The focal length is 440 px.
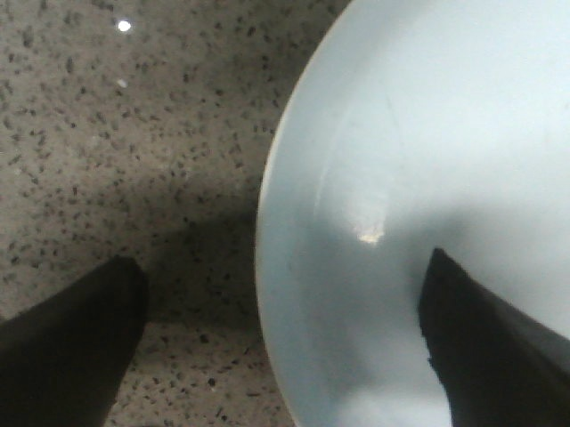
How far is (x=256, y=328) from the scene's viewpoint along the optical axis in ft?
0.416

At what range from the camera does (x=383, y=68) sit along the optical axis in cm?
11.2

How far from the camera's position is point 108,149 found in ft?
0.407

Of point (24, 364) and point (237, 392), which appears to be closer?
point (24, 364)

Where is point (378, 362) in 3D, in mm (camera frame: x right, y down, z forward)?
(27, 49, 127)

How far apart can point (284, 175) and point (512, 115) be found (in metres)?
0.065

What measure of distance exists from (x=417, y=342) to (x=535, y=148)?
0.064 m

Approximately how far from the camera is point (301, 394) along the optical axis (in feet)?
0.382

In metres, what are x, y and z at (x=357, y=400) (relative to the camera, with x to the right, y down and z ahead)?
(0.020, 0.058, 0.124)

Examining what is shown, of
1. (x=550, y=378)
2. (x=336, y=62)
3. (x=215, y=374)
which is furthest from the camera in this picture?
(x=215, y=374)

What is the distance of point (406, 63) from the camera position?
11.3 centimetres

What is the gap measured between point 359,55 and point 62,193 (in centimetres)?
9.0

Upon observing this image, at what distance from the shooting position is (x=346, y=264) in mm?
124

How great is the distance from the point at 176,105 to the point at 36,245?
0.057m

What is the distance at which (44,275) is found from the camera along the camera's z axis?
0.127m

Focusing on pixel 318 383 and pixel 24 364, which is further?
pixel 318 383

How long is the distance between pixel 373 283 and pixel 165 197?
0.064m

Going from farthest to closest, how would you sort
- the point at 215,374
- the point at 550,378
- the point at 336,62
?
the point at 215,374
the point at 336,62
the point at 550,378

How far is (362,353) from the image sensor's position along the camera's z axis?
12.6 centimetres

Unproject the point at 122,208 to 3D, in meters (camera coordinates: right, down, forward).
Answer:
(-0.047, 0.004, 0.125)

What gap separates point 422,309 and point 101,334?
0.267 ft

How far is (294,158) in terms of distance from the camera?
11.1 centimetres
